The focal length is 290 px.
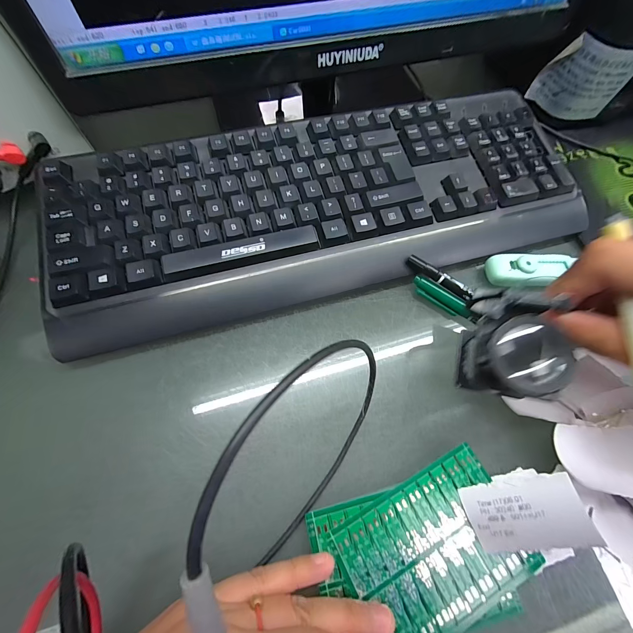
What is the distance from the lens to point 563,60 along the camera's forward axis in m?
0.284

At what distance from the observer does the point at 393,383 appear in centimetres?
20.8

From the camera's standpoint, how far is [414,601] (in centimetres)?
15.3

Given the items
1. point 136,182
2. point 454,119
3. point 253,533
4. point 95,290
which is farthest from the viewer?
point 454,119

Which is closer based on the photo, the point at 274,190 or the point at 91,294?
the point at 91,294

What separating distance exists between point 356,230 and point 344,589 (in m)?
0.225

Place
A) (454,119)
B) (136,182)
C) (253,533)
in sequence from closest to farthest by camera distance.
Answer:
(253,533)
(136,182)
(454,119)

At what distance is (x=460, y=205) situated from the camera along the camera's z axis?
9.30 inches

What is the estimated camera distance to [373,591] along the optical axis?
15.4 cm

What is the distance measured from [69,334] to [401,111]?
32.1 centimetres

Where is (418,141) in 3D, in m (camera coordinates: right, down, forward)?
(0.089, -0.154, 0.252)

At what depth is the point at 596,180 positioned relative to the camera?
0.987ft

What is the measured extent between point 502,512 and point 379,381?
0.096 meters

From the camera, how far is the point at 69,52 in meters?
0.192

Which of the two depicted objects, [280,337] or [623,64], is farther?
[623,64]

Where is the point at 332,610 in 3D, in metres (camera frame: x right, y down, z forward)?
(0.008, 0.141, 0.138)

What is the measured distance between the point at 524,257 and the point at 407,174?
0.116 meters

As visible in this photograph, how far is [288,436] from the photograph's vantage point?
19.0 centimetres

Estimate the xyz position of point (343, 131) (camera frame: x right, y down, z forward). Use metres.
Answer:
(0.024, -0.161, 0.250)

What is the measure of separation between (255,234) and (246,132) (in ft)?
0.321

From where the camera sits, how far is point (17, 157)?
227 mm

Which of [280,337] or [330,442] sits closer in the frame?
[330,442]

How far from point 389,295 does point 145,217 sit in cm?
19.6
